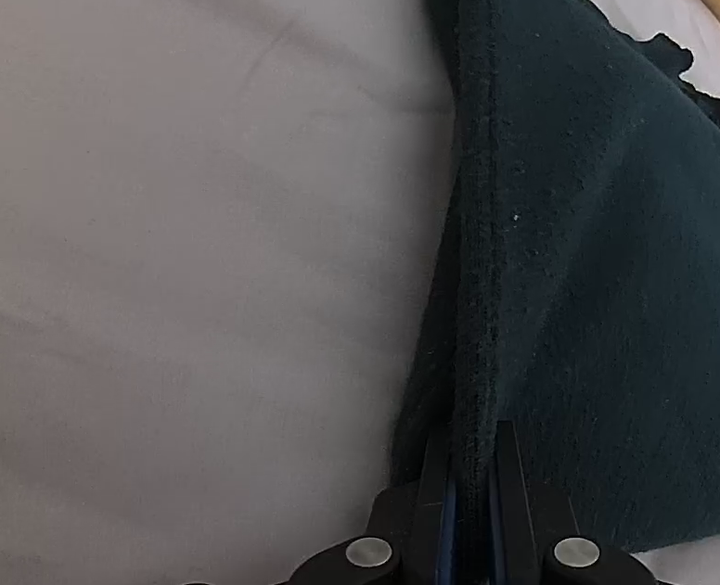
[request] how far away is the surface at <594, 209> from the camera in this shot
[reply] approx. 18.8 centimeters
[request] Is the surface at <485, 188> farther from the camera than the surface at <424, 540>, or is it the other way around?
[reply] the surface at <485, 188>
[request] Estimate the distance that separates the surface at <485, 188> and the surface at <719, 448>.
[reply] approx. 14.6 centimeters
